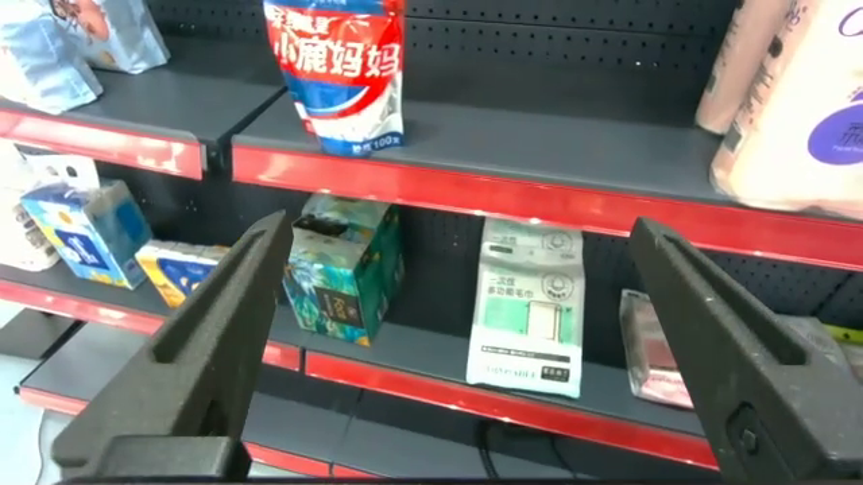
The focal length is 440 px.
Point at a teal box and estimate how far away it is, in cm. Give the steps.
Pixel: (91, 222)
Opposite edges: (65, 183), (139, 282)
Size in pixels = √((139 − 65)² + (282 − 183)²) = 124 px
Actual size ≈ 19.7 cm
Distance = focal length × actual size / size in pixels = 440 × 19.7 / 124 = 69.9 cm
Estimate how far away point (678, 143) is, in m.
0.459
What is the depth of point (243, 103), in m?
0.518
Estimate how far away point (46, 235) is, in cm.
75.1
